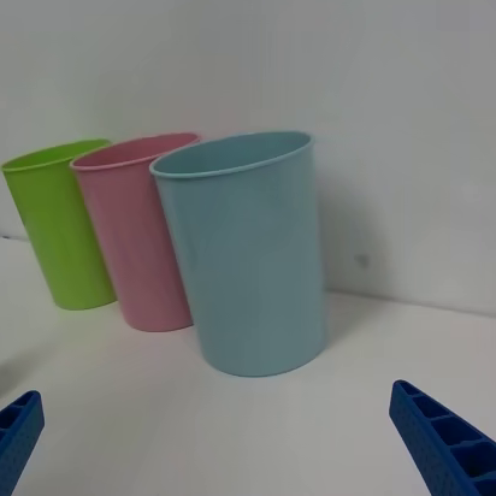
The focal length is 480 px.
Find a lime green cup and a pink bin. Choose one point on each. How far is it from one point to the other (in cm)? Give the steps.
Lime green cup: at (58, 224), depth ≈ 65.5 cm
Pink bin: at (139, 228), depth ≈ 54.0 cm
Difference across the image ≈ 13.1 cm
Depth difference = 65.5 - 54.0 = 11.5 cm
Distance = sqrt(difference across the image^2 + depth difference^2) = sqrt(13.1^2 + 11.5^2) = 17.4 cm
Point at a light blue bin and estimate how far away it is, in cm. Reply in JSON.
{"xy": [246, 248], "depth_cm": 42.7}
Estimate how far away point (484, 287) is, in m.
0.502
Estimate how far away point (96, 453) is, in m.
0.439
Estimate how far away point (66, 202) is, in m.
0.642
